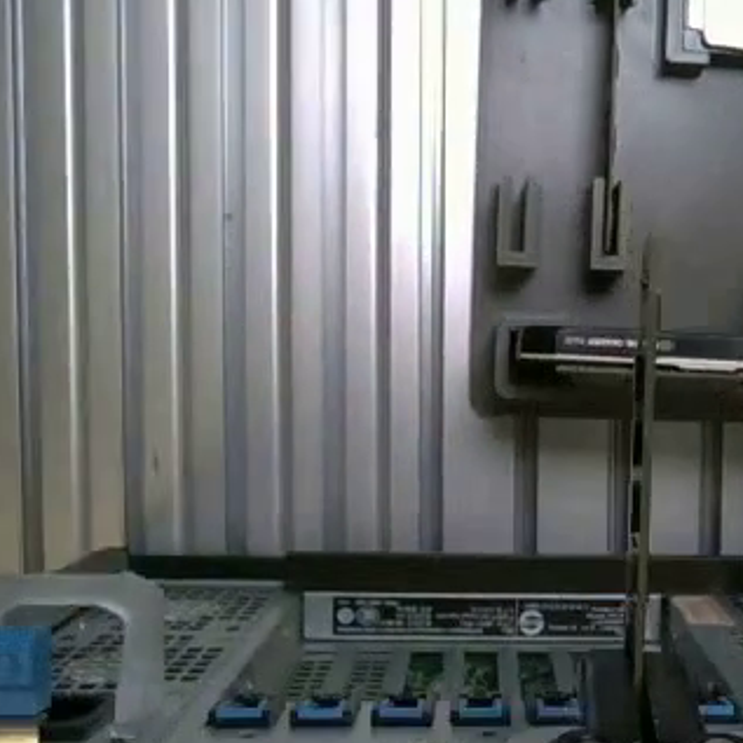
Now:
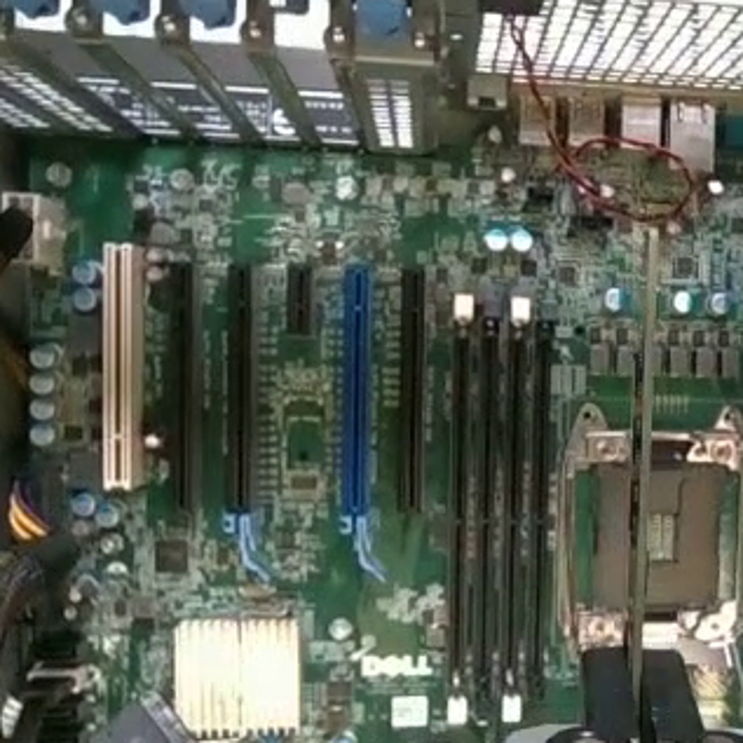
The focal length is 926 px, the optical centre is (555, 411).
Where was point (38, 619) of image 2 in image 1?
out of view
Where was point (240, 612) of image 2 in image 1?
out of view
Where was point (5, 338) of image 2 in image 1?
out of view
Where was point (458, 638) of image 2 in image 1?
out of view
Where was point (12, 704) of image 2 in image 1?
out of view
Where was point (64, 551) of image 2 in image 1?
out of view
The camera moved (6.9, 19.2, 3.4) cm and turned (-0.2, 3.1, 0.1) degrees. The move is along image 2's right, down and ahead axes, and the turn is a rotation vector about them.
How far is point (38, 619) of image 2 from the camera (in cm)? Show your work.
Same point in image 1: out of view, so can't triangulate
Depth by eye ~ 32.7 cm
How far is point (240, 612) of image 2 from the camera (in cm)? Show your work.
Same point in image 1: out of view, so can't triangulate
Depth by eye ~ 34.3 cm
